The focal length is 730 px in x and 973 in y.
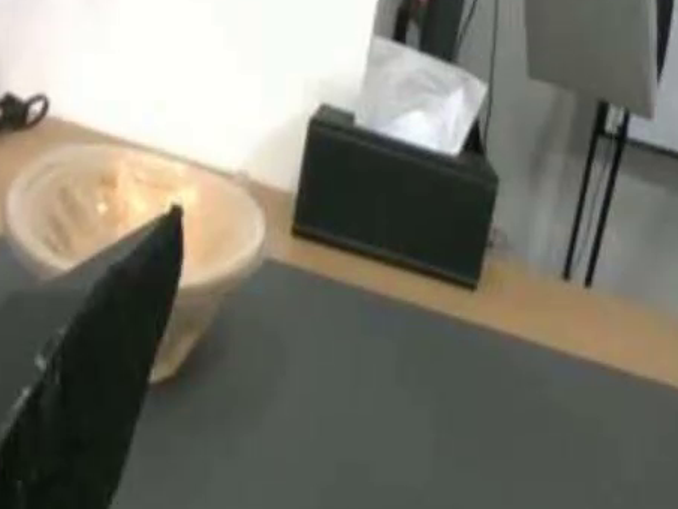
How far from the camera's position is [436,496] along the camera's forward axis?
0.403m

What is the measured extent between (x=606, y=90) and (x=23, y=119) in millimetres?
1475

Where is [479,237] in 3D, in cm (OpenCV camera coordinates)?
(14.2, -1.3, 71.9)

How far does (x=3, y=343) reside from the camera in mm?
91

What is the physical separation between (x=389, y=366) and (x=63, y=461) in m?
0.448

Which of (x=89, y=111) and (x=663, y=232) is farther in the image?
(x=663, y=232)

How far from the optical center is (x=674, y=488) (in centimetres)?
46.8

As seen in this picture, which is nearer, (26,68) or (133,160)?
(133,160)

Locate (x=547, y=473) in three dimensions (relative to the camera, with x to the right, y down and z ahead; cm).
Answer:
(13.2, 10.4, 44.7)

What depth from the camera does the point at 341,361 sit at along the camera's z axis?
0.518 meters

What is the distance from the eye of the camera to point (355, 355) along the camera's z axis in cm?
53.2

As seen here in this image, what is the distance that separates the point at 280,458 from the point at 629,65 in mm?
1600

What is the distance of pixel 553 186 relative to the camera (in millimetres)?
2939

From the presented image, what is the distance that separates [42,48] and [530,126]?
2.331m

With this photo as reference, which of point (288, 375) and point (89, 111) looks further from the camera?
point (89, 111)

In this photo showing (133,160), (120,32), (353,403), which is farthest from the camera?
(120,32)

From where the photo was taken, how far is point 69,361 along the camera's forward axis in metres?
0.091

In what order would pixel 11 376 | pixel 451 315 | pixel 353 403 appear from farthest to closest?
pixel 451 315
pixel 353 403
pixel 11 376

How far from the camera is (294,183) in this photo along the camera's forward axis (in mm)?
882

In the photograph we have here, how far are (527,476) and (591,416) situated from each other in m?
0.122

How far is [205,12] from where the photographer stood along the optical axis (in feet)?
2.824

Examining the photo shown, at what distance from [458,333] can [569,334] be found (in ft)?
0.450

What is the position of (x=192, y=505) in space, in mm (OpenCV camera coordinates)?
(-70, 90, 353)
